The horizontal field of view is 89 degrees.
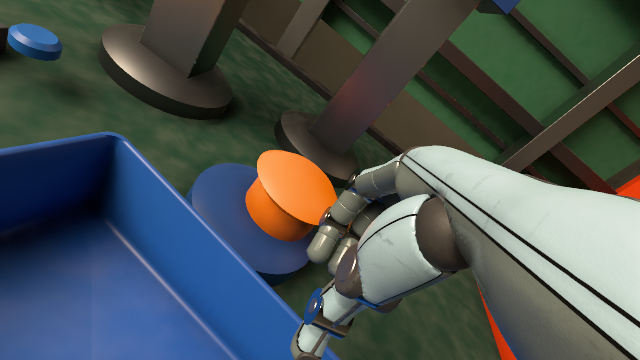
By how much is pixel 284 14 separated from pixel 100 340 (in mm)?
3857

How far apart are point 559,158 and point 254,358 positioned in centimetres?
187.6

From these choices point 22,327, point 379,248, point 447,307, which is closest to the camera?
point 379,248

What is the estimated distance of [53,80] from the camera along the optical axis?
1.501ft

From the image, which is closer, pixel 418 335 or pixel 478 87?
pixel 418 335

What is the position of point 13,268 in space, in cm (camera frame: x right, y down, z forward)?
(-26.4, 7.6, 27.9)

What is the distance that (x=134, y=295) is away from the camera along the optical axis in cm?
32.3

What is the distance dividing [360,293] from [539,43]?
1869 mm

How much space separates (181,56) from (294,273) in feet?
1.36

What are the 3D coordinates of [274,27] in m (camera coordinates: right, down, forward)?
(-0.515, -1.726, 3.674)

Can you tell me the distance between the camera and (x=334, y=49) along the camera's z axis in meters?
3.67

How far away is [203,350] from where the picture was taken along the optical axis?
328mm

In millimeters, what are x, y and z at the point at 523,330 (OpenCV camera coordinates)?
(38, 28, 61)

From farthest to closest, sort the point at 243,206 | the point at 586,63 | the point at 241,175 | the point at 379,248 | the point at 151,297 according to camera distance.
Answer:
the point at 586,63, the point at 241,175, the point at 243,206, the point at 151,297, the point at 379,248

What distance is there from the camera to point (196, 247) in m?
0.32

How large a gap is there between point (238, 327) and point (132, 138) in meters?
0.32

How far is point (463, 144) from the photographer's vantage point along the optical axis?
3.91 meters

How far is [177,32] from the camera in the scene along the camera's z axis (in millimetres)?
545

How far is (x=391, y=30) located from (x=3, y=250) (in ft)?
2.06

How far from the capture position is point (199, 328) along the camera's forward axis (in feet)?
1.11

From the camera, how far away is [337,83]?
12.593 ft

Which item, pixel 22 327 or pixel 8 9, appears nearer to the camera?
pixel 22 327

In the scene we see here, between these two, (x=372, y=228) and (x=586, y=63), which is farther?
(x=586, y=63)
